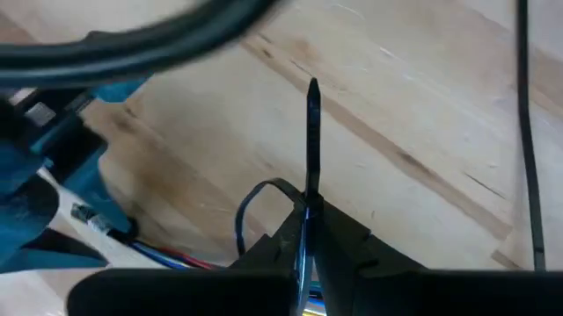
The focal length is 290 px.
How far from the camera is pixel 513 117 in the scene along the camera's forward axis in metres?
0.156

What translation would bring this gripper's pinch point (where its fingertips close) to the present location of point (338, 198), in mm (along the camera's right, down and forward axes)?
(22, 4, 60)

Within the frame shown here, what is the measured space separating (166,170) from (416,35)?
0.579 ft

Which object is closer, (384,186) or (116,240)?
(384,186)

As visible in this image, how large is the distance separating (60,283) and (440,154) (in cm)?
26.2

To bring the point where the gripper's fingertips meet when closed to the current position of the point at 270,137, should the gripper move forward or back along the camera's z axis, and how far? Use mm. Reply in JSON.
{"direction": "forward", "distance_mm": 68}

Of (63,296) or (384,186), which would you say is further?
(63,296)

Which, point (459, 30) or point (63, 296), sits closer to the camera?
point (459, 30)

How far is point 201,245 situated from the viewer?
7.11 inches

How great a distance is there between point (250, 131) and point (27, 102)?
0.354ft

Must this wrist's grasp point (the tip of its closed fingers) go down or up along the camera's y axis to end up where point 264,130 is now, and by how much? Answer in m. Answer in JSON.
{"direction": "up", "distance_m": 0.038}

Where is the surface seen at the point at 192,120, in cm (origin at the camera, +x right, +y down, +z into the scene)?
(-6.0, -2.6, 18.6)

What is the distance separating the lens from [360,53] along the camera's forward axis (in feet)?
0.564

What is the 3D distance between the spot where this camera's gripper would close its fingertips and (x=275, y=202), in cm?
6.7

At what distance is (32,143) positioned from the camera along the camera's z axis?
12.3 centimetres

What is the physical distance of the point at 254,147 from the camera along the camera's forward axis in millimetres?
179

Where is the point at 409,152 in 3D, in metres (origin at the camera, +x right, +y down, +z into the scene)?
(0.073, -0.005, 0.164)

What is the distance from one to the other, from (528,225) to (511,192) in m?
0.019

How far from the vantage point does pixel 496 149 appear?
157 mm

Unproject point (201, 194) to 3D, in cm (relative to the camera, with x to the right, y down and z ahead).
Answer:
(-5.2, 2.2, 18.2)

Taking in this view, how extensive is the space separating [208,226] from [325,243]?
4.64 inches

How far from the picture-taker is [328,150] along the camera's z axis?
0.171 meters

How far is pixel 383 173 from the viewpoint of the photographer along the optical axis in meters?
0.166

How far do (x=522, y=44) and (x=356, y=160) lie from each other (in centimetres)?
11.2

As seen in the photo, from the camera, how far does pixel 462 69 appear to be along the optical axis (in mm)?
162
